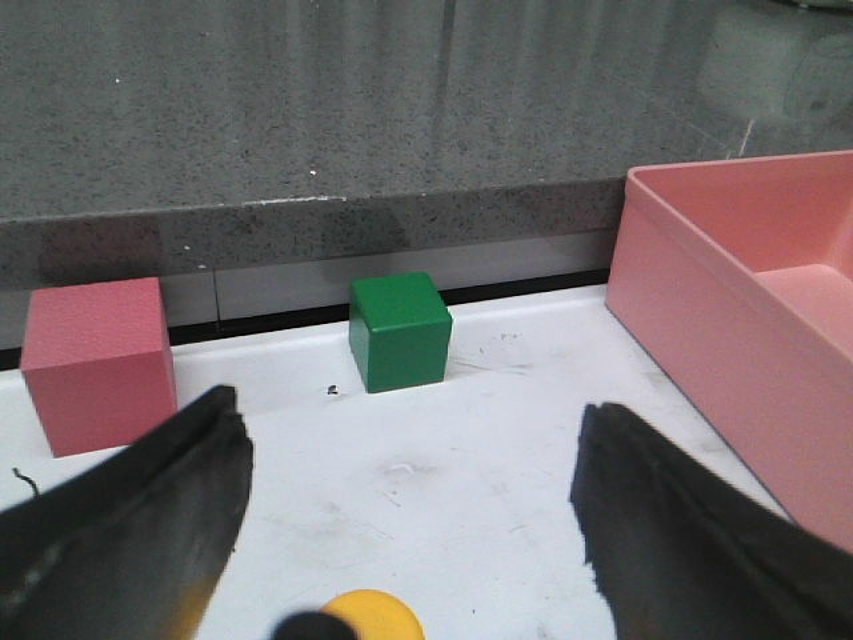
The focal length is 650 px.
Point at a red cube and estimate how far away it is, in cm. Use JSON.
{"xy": [96, 359], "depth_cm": 30.1}
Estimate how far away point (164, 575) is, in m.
0.082
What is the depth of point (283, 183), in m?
0.381
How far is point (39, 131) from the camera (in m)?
0.402
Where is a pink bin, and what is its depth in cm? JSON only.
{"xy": [733, 272], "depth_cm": 34.2}
